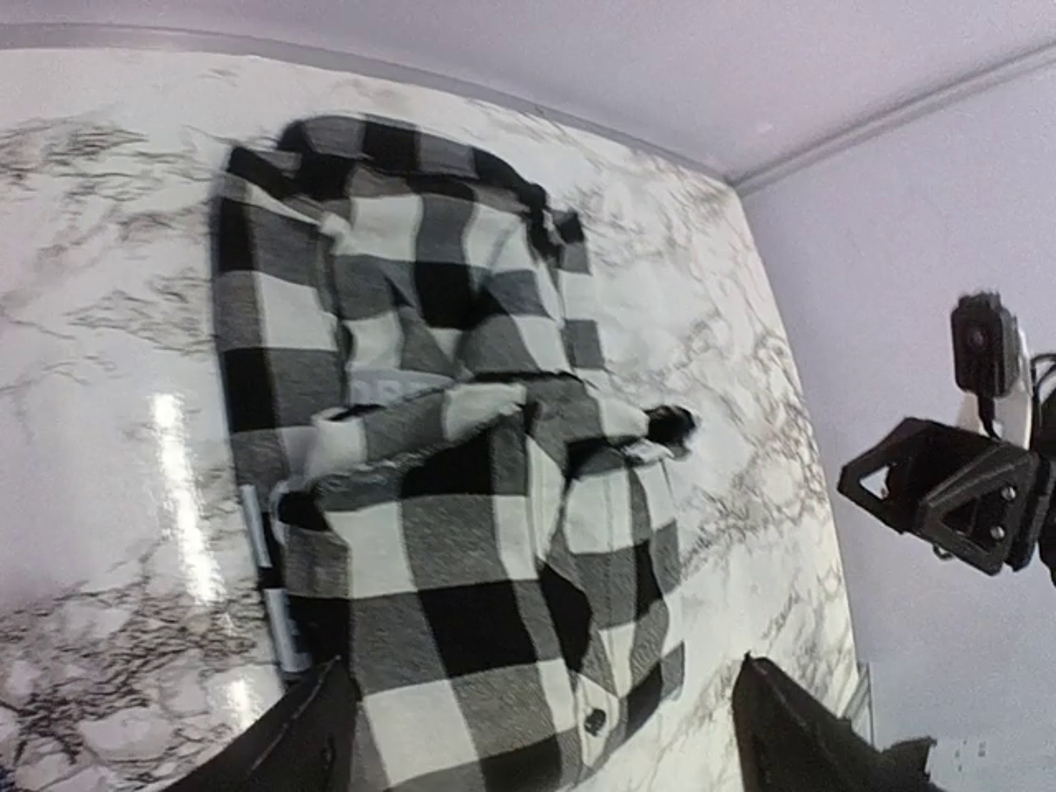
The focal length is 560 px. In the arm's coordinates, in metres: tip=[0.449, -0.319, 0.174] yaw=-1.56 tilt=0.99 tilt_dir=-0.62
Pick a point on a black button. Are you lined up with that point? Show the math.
Black button: pixel (596, 721)
Where the gripper would land if lowered vertically: (308, 631)
Gap right in the image ≈ 0.127 m
Gap up in the image ≈ -0.047 m
Image right, in the arm's axes = (cos(yaw), sin(yaw)) = (cos(-1.56), sin(-1.56)) = (0.011, -1.000)
Image up, in the arm's axes = (-sin(yaw), cos(yaw)) = (1.000, 0.011)
Move = gap right × image right + gap up × image up = 0.127 × (0.011, -1.000) + (-0.047) × (1.000, 0.011) = (-0.046, -0.128) m
Goal = tip + move = (0.449, -0.319) + (-0.046, -0.128) = (0.403, -0.447) m
Length of the move = √((-0.046)² + (-0.128)²) = 0.136 m
Lined up (within 0.02 m)? 0.136 ≥ 0.02, so no
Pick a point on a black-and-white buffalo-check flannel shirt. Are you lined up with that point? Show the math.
Black-and-white buffalo-check flannel shirt: pixel (474, 515)
Where the gripper would land if lowered vertically: (308, 631)
Gap right in the image ≈ 0.062 m
Gap up in the image ≈ 0.050 m
Image right, in the arm's axes = (cos(yaw), sin(yaw)) = (cos(-1.56), sin(-1.56)) = (0.011, -1.000)
Image up, in the arm's axes = (-sin(yaw), cos(yaw)) = (1.000, 0.011)
Move = gap right × image right + gap up × image up = 0.062 × (0.011, -1.000) + 0.050 × (1.000, 0.011) = (0.051, -0.061) m
Goal = tip + move = (0.449, -0.319) + (0.051, -0.061) = (0.500, -0.380) m
Length of the move = √(0.051² + (-0.061)²) = 0.080 m
Lined up (within 0.02 m)? 0.080 ≥ 0.02, so no
